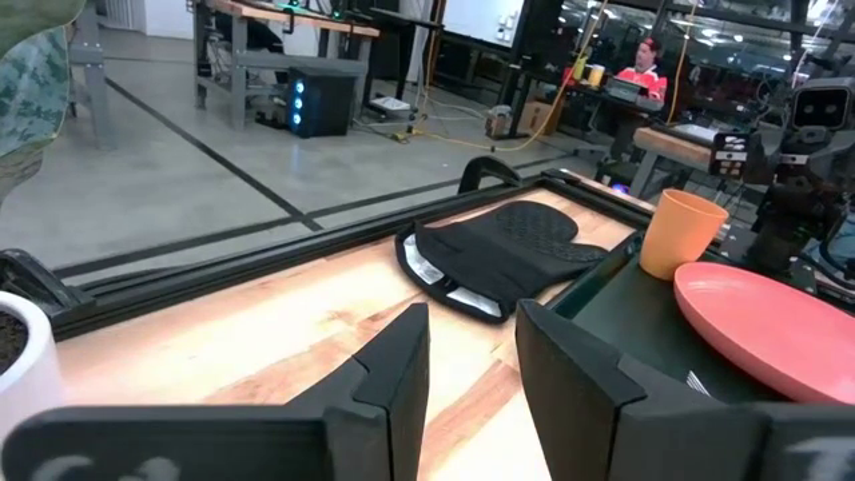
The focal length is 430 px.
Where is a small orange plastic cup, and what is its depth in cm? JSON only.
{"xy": [690, 218], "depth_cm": 51.8}
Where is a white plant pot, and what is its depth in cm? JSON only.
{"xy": [31, 380], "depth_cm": 18.2}
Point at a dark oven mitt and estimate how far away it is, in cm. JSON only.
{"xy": [485, 261], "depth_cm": 45.3}
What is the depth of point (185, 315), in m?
0.32
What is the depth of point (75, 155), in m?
2.39
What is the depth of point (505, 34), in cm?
549.5
